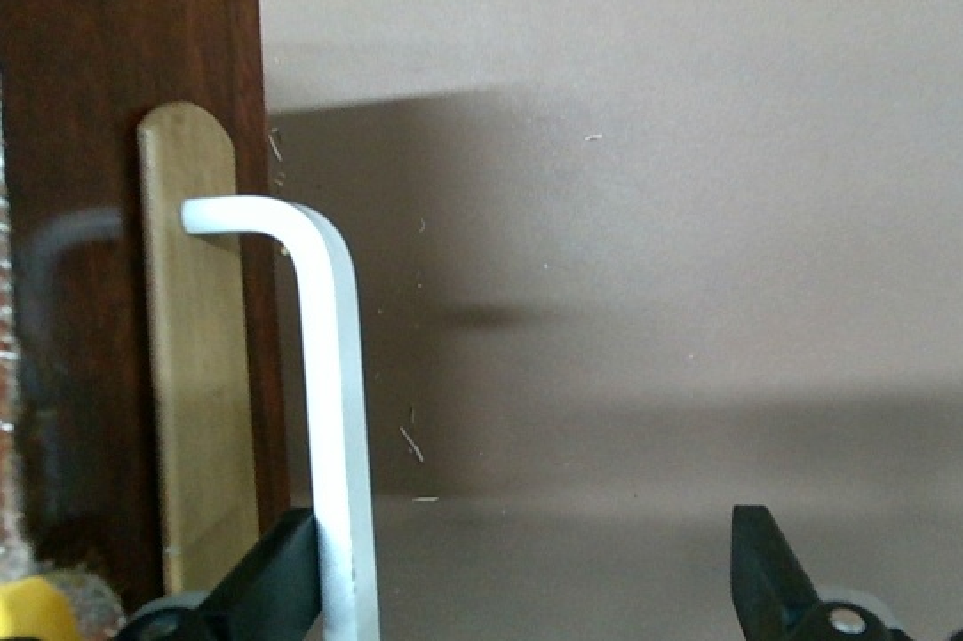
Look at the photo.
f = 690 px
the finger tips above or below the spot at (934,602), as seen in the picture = above
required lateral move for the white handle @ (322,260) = left
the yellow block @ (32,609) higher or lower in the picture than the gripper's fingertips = lower
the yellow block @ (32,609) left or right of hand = left
